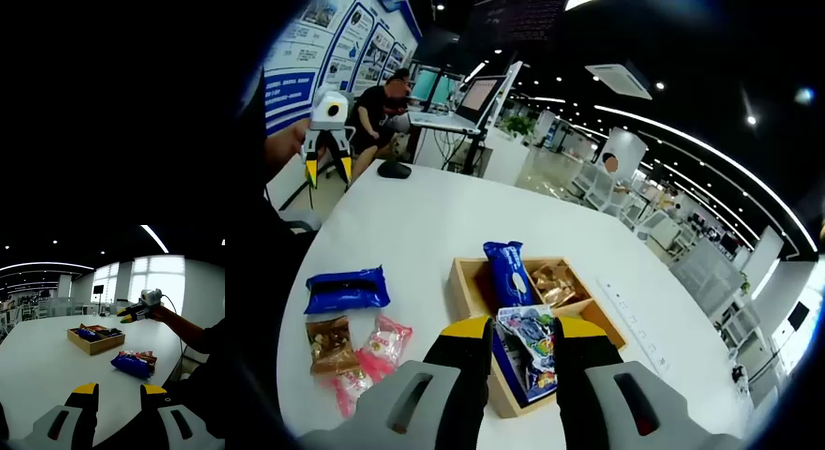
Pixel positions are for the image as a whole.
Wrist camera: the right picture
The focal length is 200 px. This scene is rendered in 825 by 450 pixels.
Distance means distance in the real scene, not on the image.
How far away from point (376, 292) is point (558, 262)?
0.294 m

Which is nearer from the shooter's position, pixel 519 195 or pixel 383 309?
pixel 383 309

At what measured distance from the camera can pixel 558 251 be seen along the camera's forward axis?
0.472 metres

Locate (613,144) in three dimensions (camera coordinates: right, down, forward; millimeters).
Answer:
(2372, -2188, 4493)

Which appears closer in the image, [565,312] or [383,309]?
[383,309]

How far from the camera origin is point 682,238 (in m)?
3.786

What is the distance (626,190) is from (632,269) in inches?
120.71

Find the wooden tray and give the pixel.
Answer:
(467, 286)

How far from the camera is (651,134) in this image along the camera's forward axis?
397.3cm

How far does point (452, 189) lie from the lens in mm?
512

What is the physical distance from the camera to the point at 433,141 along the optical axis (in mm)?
1439

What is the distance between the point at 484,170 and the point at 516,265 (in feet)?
6.229

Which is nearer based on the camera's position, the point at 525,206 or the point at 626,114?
the point at 525,206

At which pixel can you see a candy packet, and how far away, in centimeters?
(530,348), 15.2 centimeters

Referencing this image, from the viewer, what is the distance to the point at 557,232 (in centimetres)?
54.8

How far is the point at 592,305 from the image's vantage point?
289 millimetres

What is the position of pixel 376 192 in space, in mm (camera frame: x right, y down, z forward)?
(-327, -79, 350)

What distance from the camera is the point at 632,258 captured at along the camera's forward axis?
2.074 ft

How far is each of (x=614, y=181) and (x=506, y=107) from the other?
12.921ft
